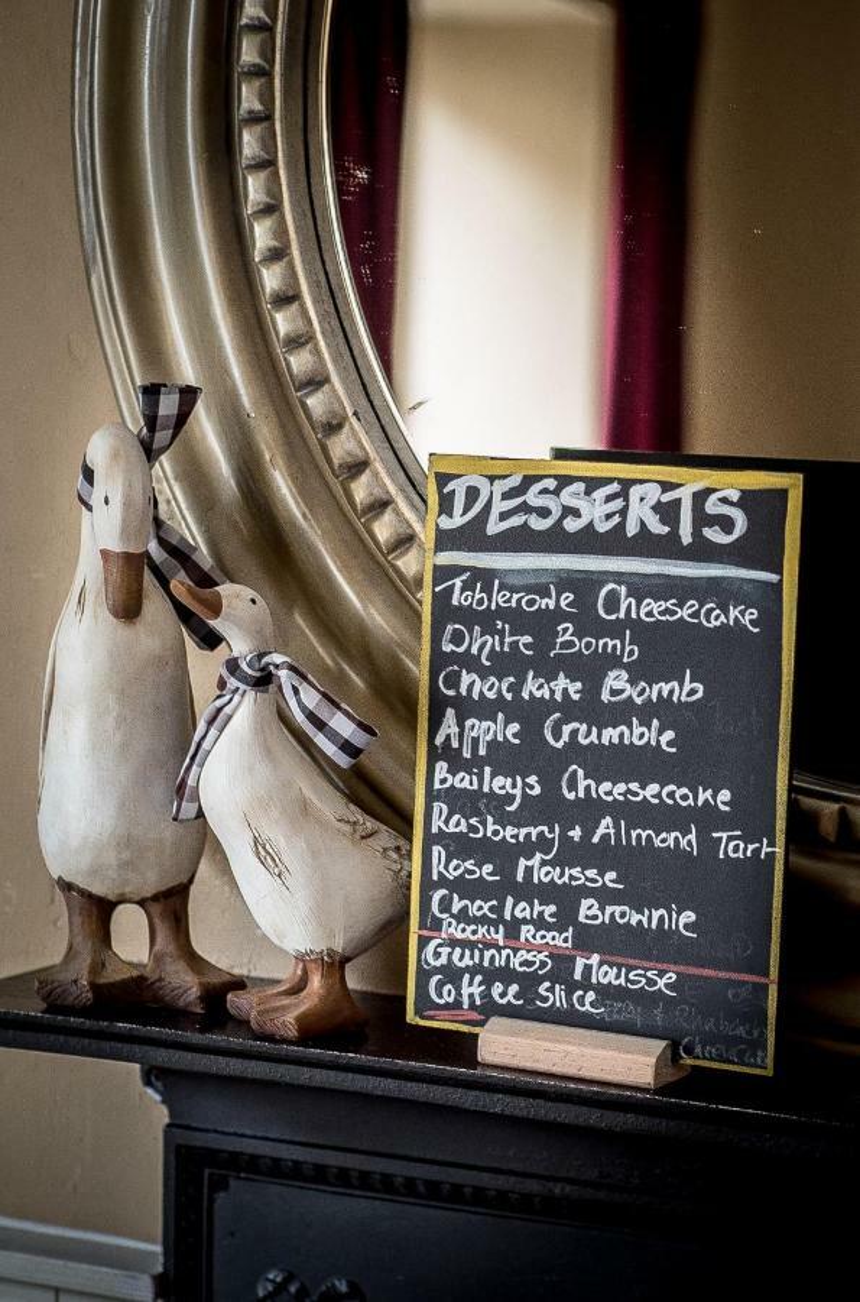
| the wooden sign stand tip-to-tip length | 0.1 m. |
| distance camera to the chalkboard menu sign | 1.2 m. |
| the chalkboard menu sign real-world length | 0.3 m. |
| the checkered ribbon bow at (162, 535) distance from lens | 1.3 m. |
| the chalkboard menu sign width, estimated | 0.2 m. |
| physically larger of the checkered ribbon bow at (162, 535), the tall white duck figurine at (123, 728) | The tall white duck figurine. |
| the wooden sign stand distance to camera | 1.2 m. |
